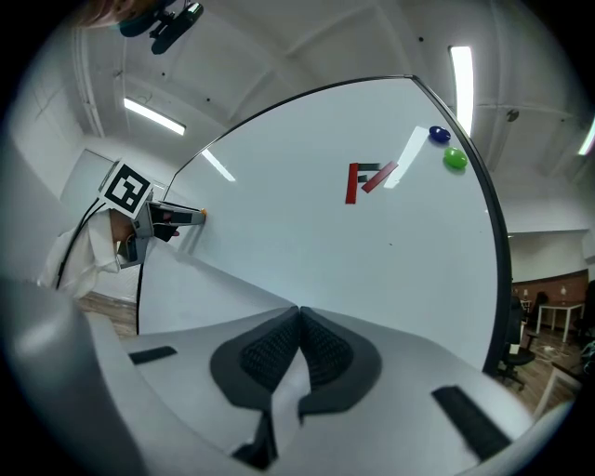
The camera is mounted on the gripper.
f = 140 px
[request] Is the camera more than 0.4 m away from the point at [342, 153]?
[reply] nope
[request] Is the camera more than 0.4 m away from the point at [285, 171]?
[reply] nope
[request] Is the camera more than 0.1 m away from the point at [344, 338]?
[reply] nope
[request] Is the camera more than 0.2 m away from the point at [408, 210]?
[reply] nope
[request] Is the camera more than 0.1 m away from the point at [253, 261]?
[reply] yep
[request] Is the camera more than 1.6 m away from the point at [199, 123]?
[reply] yep
